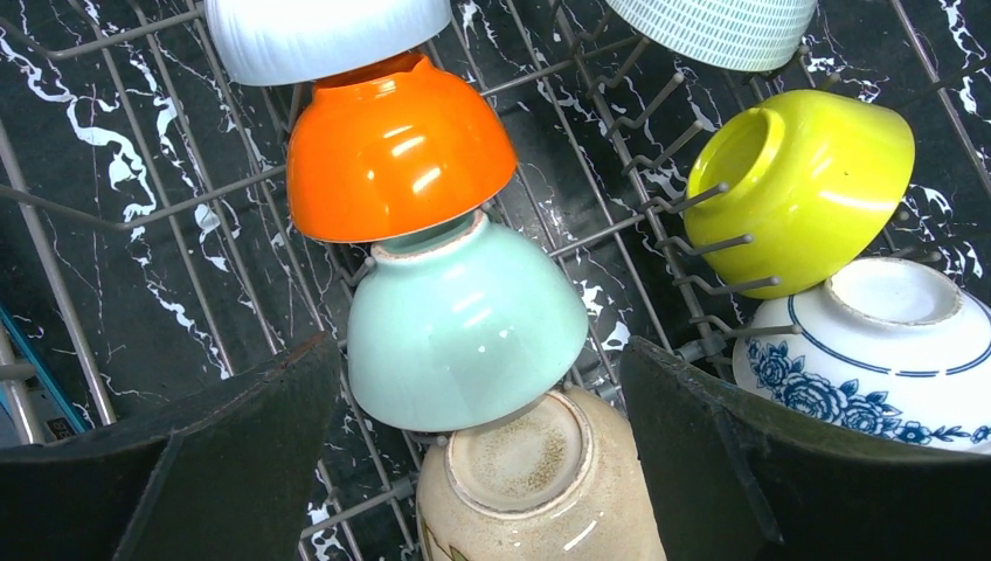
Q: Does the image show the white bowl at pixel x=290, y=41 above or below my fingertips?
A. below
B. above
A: B. above
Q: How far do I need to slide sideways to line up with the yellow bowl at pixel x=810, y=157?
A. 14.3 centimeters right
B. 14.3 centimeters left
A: A. 14.3 centimeters right
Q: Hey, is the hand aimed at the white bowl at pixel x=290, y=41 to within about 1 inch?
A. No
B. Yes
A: A. No
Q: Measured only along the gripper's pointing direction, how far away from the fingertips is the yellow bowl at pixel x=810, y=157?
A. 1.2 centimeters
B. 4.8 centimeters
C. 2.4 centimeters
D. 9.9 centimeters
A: D. 9.9 centimeters
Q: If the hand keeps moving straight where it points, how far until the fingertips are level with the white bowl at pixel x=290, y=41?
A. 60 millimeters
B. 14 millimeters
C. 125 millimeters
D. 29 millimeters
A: C. 125 millimeters
